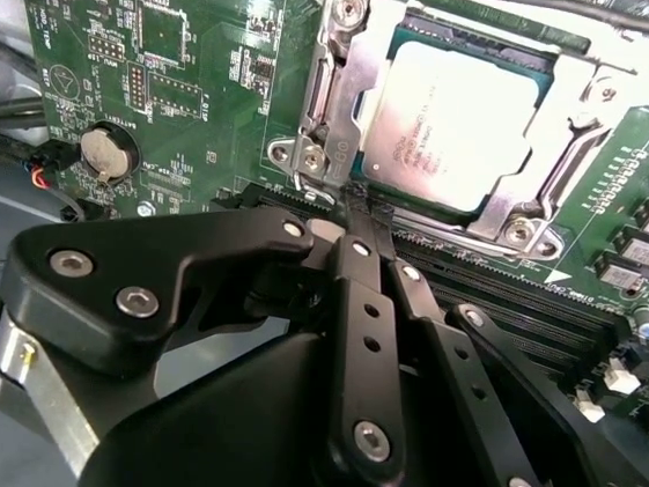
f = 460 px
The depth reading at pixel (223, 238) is 9.6 centimeters.
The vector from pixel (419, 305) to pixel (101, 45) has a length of 13.4 centimeters.
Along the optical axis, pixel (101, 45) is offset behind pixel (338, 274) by 5.1 centimeters.
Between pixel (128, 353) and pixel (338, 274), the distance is 4.9 centimeters.
